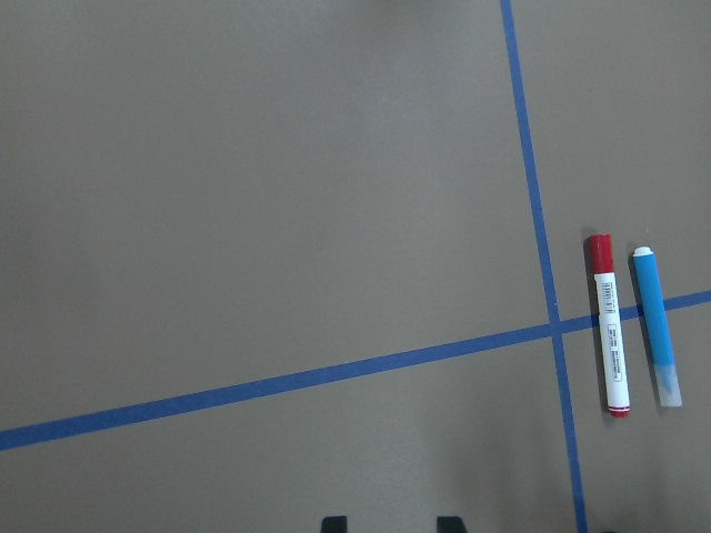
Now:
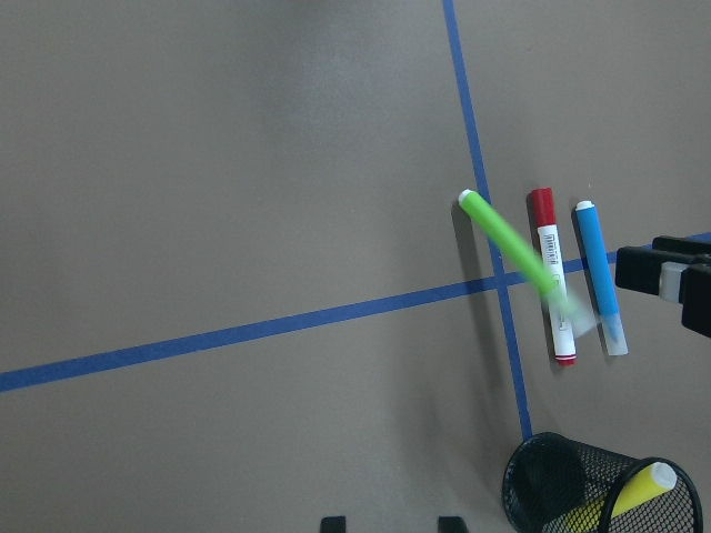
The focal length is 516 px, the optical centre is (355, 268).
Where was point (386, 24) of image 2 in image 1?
[449, 66]
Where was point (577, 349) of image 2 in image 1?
[630, 400]
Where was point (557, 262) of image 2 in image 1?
[613, 311]
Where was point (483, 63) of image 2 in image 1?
[545, 105]
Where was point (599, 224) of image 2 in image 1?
[657, 272]
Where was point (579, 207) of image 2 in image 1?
[637, 253]
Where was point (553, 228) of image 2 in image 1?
[611, 276]
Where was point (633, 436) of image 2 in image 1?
[683, 491]
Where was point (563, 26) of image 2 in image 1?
[626, 66]
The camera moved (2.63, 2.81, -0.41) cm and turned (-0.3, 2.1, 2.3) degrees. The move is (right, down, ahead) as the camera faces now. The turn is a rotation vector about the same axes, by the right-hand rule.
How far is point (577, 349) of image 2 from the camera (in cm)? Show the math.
In image 1: (630, 400)
Lens distortion: small
With the camera's turn undone = (630, 400) rotated by (0.3, -2.1, -2.3) degrees = (611, 384)
Shift in y = 384 − 349 = 35 px
Pixels from centre = 384 − 268 = 116 px
Depth = (focal length × move down − pixels from centre × move ahead) / shift = (516 × 2.81 − 116 × (-0.41)) / 35 = (1449.96 − (-47.56)) / 35 = 1497.52 / 35 = 42.8 cm
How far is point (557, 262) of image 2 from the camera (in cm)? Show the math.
In image 1: (613, 311)
Lens distortion: small
With the camera's turn undone = (613, 311) rotated by (0.3, -2.1, -2.3) degrees = (591, 298)
Shift in y = 298 − 262 = 36 px
Pixels from centre = 298 − 268 = 30 px
Depth = (focal length × move down − pixels from centre × move ahead) / shift = (516 × 2.81 − 30 × (-0.41)) / 36 = (1449.96 − (-12.3)) / 36 = 1462.26 / 36 = 40.6 cm
